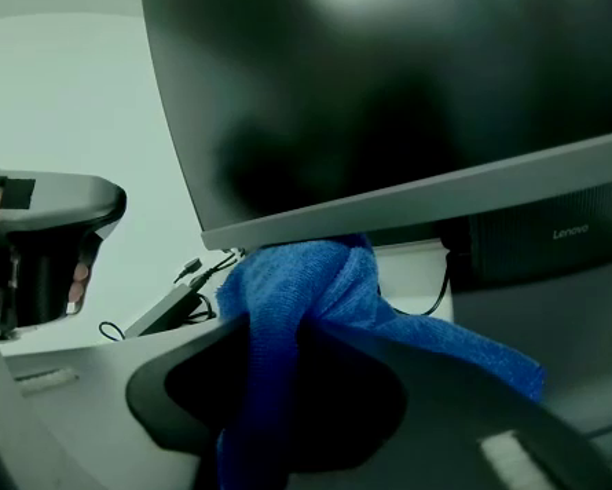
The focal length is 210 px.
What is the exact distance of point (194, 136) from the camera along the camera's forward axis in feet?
0.40

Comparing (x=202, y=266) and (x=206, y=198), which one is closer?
(x=206, y=198)

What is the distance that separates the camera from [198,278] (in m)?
0.34

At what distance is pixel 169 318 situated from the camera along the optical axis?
0.27m

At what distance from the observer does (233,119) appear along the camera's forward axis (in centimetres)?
10.5

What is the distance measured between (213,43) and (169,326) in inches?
13.71

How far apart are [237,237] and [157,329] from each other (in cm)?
25.1

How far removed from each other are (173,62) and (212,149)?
0.08 meters

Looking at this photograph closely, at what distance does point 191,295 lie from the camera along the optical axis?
0.977 ft

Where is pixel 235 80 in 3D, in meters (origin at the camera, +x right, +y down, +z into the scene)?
(-0.038, -0.095, 0.093)

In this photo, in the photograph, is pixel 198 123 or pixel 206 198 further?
pixel 206 198

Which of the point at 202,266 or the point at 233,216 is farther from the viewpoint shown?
the point at 202,266

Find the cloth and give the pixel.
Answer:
[312, 288]

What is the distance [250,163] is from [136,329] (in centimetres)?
31.9

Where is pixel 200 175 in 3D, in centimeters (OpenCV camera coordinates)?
(-7.7, -5.0, 13.3)

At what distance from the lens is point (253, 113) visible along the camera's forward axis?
0.10 m

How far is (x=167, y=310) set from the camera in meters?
0.27

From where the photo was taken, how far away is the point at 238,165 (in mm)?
117
